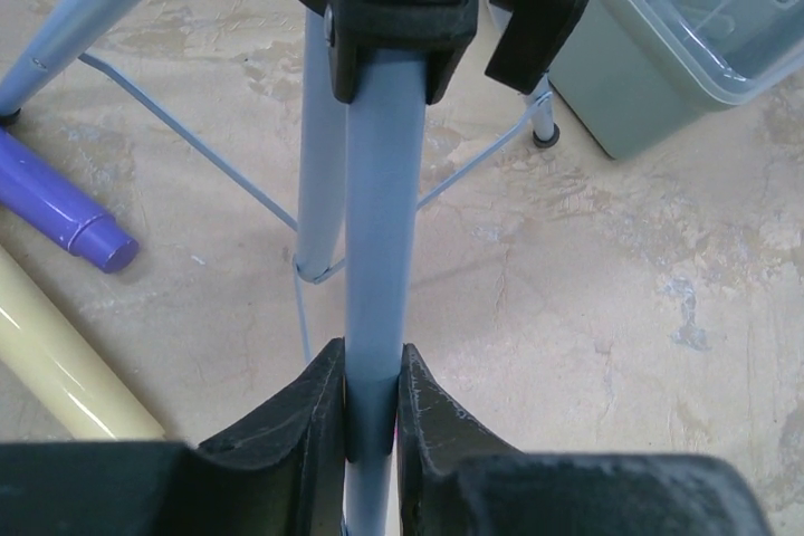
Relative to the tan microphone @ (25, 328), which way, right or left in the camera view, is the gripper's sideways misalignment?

right

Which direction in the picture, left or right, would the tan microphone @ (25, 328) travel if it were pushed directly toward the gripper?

right

